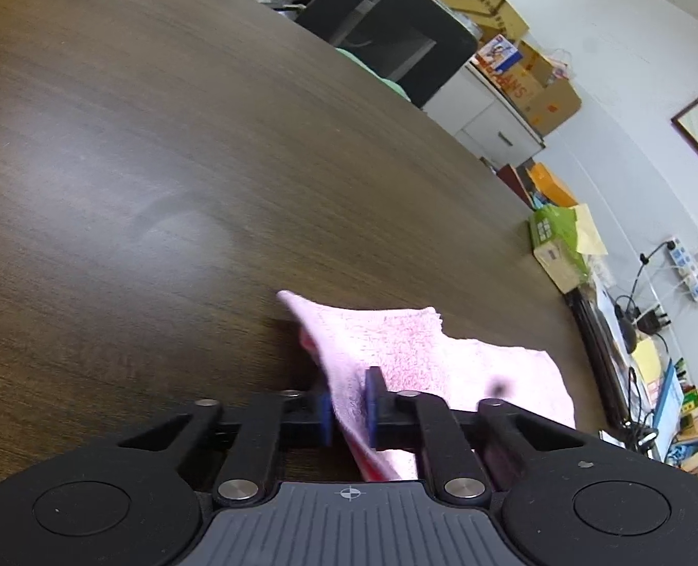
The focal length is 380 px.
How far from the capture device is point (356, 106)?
1.167 feet

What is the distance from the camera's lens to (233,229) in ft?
0.57

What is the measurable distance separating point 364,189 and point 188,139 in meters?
0.13

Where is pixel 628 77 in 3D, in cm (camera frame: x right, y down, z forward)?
(135.6, -100.3, 128.8)

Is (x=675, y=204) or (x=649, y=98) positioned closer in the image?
(x=675, y=204)

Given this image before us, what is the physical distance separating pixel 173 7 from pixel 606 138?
1.79 meters

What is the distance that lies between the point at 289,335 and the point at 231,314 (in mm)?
28

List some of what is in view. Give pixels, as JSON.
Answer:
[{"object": "pink towel", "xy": [421, 349]}]

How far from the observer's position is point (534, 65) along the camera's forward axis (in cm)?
150.1

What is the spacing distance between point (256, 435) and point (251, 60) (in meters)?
0.30

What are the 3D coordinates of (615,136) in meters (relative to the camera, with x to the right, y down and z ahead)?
(1.197, -0.664, 1.328)

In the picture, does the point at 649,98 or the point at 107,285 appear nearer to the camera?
the point at 107,285

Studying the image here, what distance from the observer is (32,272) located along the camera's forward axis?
0.10 metres

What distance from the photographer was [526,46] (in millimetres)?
1539

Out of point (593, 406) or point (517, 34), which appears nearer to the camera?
point (593, 406)

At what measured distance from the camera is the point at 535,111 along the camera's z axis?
1.56m

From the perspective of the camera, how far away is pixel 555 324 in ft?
1.43

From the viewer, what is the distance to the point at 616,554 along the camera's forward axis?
3.6 cm
